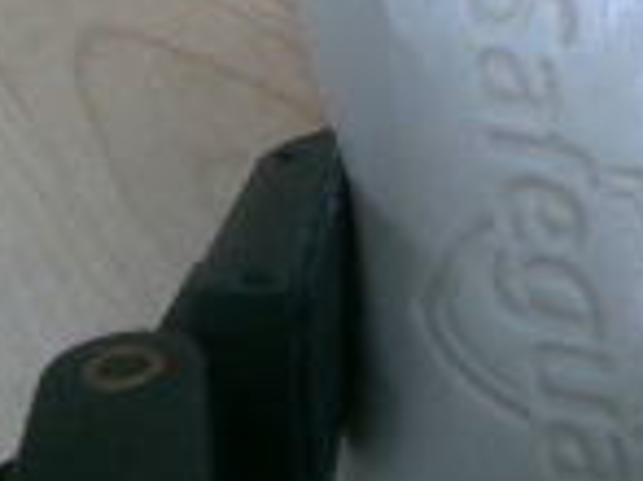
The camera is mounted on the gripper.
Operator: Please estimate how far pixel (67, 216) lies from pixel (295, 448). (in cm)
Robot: Approx. 6.2 centimeters
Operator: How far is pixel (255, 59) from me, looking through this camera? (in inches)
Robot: Approx. 4.6 inches
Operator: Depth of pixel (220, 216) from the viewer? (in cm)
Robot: Approx. 11.8 centimeters
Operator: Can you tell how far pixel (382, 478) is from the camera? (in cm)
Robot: Approx. 7.6 centimeters
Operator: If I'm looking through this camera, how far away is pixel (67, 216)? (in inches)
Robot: Approx. 4.8 inches
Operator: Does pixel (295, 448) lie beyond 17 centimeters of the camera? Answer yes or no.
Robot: No
